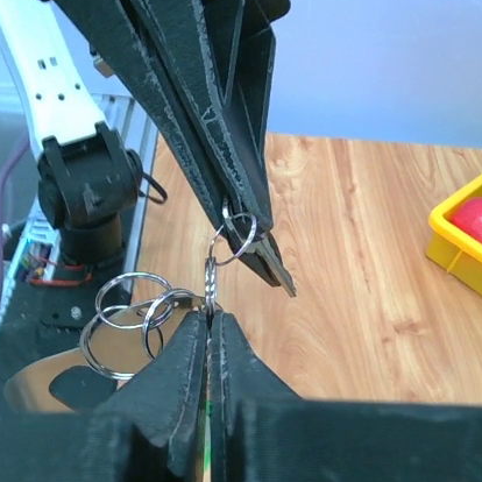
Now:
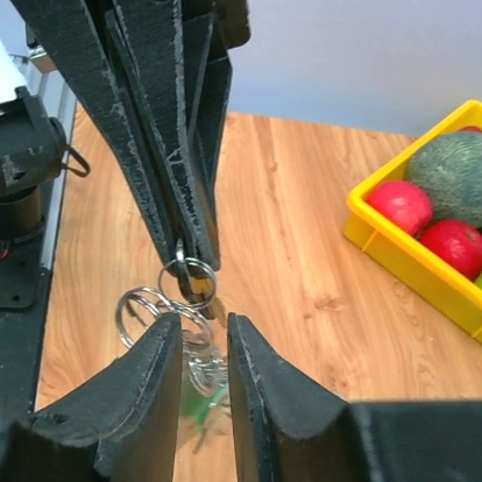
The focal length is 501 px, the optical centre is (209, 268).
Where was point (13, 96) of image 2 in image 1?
[93, 130]
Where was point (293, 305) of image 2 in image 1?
[371, 328]
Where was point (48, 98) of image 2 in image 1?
[130, 135]
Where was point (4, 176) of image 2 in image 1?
[84, 203]
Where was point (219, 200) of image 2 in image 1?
[294, 222]
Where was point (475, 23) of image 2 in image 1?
out of view
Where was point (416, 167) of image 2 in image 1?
out of view
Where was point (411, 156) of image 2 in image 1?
out of view
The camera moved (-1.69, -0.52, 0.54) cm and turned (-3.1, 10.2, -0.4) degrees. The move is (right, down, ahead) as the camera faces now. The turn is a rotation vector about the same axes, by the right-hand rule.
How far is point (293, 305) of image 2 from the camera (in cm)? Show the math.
Same point in image 1: (371, 328)
Lens distortion: small
Without the rotation = (371, 328) rotated by (3.1, -10.2, 0.4) degrees = (276, 300)
Shift in x = 276 - 293 = -17 px
Pixels from centre = 276 - 209 = 67 px
Depth = (focal length · move right - pixels from centre · move ahead) / shift = (501 · (-1.69) - 67 · 0.54) / (-17) = (-846.69 - 36.18) / (-17) = -882.87 / (-17) = 51.9 cm
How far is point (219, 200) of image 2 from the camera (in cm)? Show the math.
Same point in image 1: (294, 222)
Lens distortion: small
Without the rotation = (294, 222) rotated by (3.1, -10.2, 0.4) degrees = (205, 196)
Shift in x = 205 - 219 = -14 px
Pixels from centre = 205 - 209 = -4 px
Depth = (focal length · move right - pixels from centre · move ahead) / shift = (501 · (-1.69) - (-4) · 0.54) / (-14) = (-846.69 - (-2.16)) / (-14) = -844.53 / (-14) = 60.3 cm
